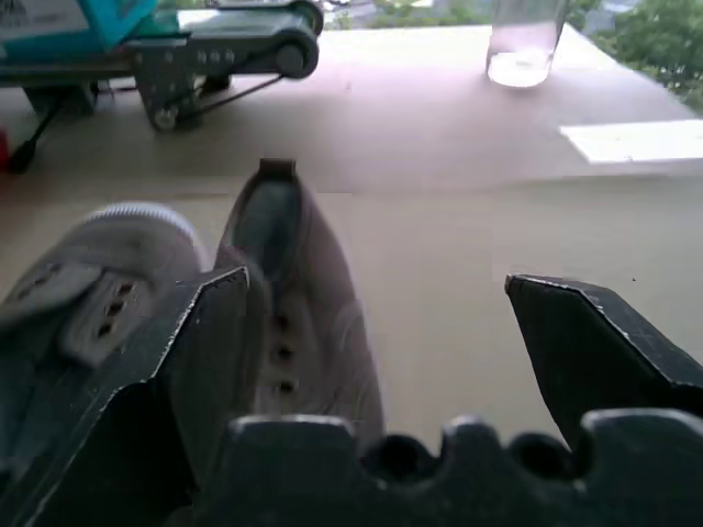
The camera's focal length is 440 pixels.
Depth estimate for pixel [446, 282], please. Answer in a sentence.
Answer: In this image, the depth of pixel [446, 282] is roughly 21.1 cm.
Out of pixel [627, 268] and pixel [57, 135], which is closer in? Answer in a sentence.
Answer: Comparing how far pixel [627, 268] and pixel [57, 135] are from the camera, the nearer is pixel [627, 268].
When you look at this photo, can you tell me which of the two, pixel [350, 314] or pixel [468, 178], is positioned farther away from the camera that took it? Answer in a sentence.
Answer: Checking pixel [350, 314] against pixel [468, 178], the farther from the camera turns out to be pixel [468, 178].
Need to know the nearer one: pixel [57, 103] or pixel [573, 192]. Answer in a sentence.
Answer: Between pixel [57, 103] and pixel [573, 192], the one more in the foreground is pixel [573, 192].
